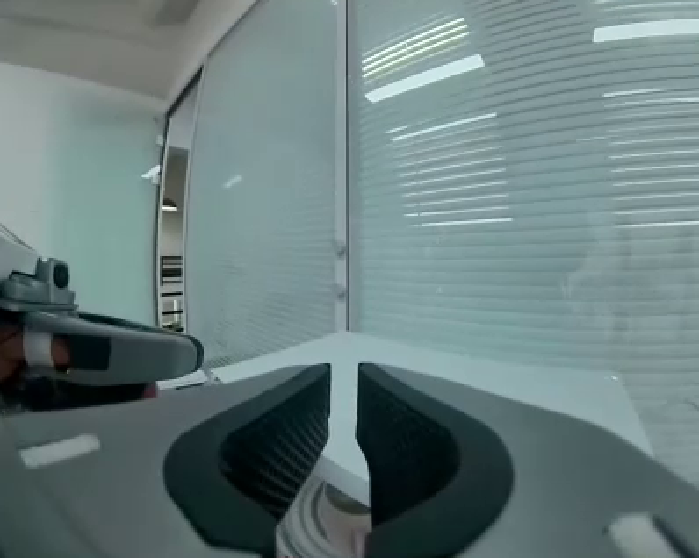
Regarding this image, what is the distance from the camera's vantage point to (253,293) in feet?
2.751

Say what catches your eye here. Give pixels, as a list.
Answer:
- cup [327, 530]

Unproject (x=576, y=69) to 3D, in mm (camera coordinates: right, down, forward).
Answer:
(373, -324, 263)

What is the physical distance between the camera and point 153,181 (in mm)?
1763

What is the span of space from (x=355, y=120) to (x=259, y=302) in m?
0.604

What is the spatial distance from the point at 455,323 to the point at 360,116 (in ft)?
1.625

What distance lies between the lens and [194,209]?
3.802 ft

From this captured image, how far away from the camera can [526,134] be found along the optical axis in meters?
0.344

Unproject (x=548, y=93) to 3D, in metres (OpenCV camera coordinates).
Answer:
(0.329, -0.291, 0.304)

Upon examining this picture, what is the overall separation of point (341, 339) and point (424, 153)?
15.19 inches

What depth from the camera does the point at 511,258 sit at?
1.278 feet

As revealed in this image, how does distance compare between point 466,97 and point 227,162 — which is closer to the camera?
point 466,97

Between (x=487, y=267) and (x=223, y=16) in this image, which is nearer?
(x=487, y=267)

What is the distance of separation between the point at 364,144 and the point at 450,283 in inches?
14.03

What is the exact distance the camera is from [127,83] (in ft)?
4.638

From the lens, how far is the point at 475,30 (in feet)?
1.160

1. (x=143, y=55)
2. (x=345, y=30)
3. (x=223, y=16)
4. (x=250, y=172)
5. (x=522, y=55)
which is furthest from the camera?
(x=143, y=55)

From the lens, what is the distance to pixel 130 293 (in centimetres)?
174.7
